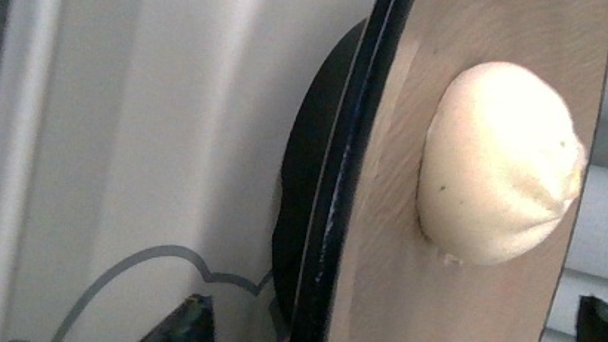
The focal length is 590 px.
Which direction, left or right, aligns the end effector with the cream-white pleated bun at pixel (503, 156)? right
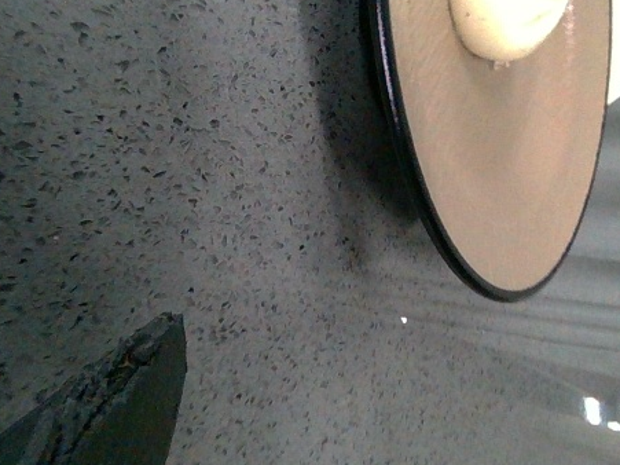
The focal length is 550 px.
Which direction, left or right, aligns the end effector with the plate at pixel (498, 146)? right
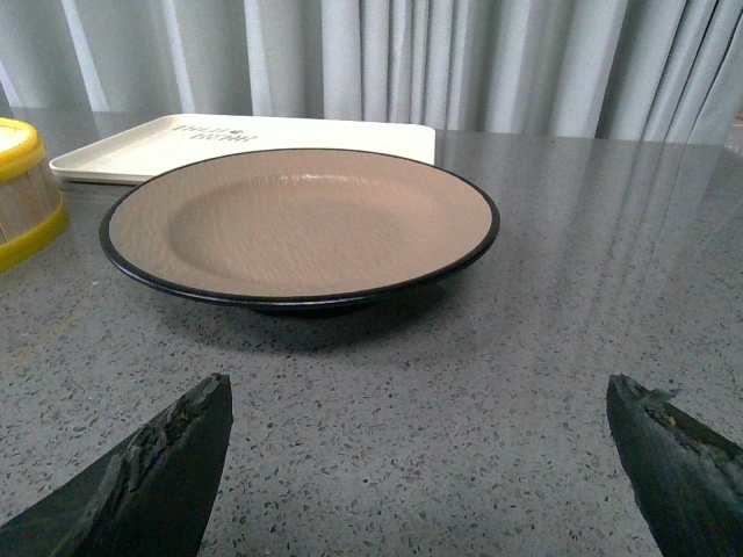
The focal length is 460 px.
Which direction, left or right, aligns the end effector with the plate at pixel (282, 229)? left
